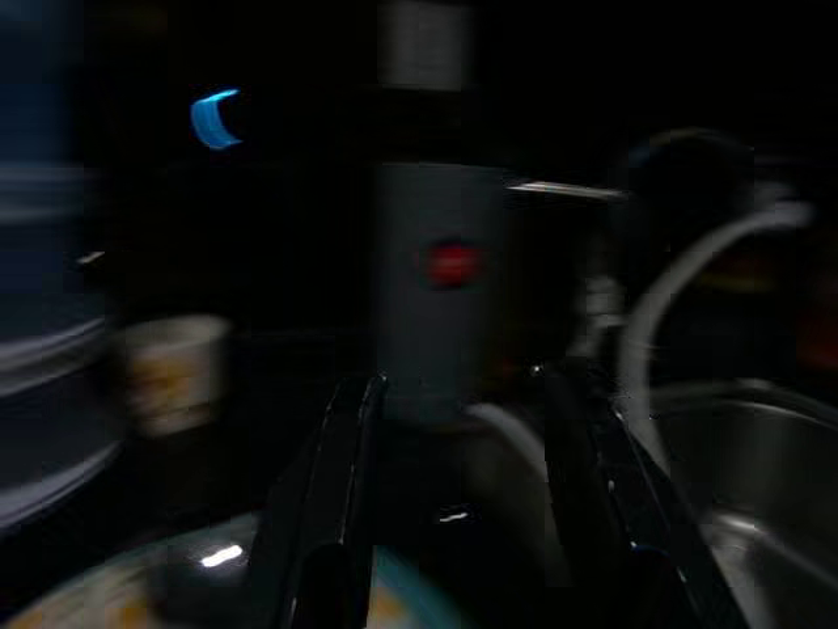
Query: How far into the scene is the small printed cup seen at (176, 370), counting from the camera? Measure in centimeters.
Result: 45.2 centimeters.
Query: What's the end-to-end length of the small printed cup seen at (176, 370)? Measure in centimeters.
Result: 10.8 centimeters.
